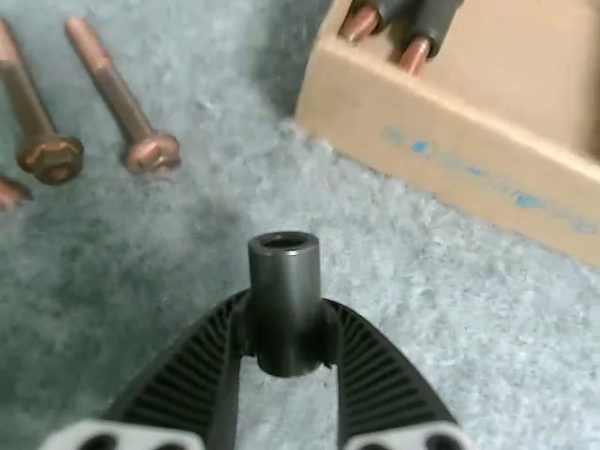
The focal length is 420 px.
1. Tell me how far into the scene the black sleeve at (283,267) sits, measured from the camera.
Roughly 10.8 centimetres
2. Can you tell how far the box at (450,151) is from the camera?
Roughly 14.6 centimetres
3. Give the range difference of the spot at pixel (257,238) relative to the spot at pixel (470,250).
Roughly -5.4 centimetres
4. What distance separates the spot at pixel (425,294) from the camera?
Roughly 16.2 centimetres
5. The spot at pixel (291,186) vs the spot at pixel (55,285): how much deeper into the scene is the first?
Roughly 2.7 centimetres
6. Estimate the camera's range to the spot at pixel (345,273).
Roughly 15.9 centimetres
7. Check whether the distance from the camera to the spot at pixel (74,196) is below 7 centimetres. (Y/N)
N
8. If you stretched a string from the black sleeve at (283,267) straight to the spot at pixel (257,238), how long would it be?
Roughly 1.5 centimetres
